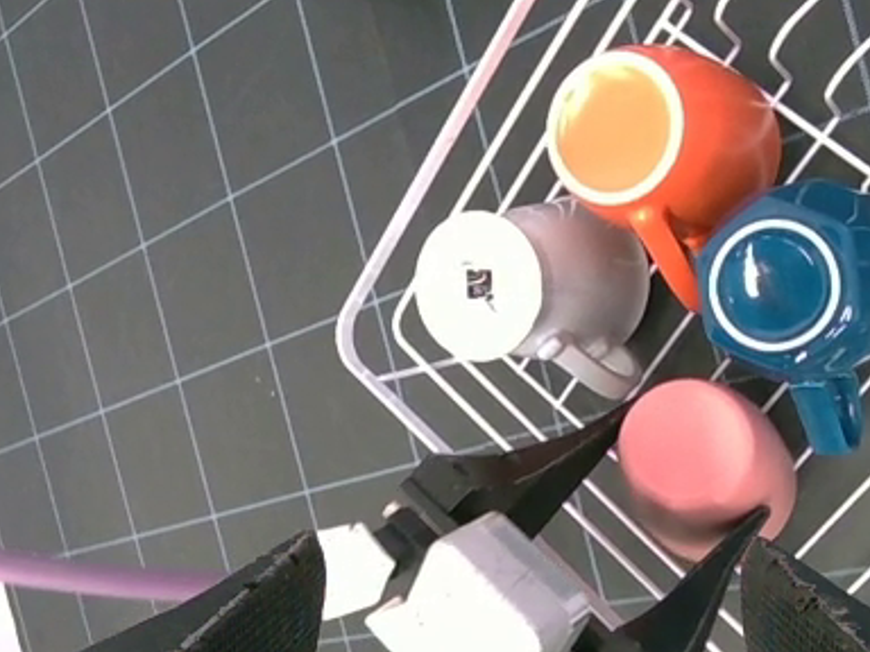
(1) Need to know the nearer one: the blue mug @ (812, 279) or the white mug @ (540, 279).
Solution: blue mug
(2) Q: distance between the white mug @ (540, 279) and the pink cup @ (703, 458), in inches? Number only.
Solution: 4.1
(3) need distance the orange mug @ (662, 141) to the blue mug @ (812, 279)
Measure in inches. Number only.
Solution: 3.1
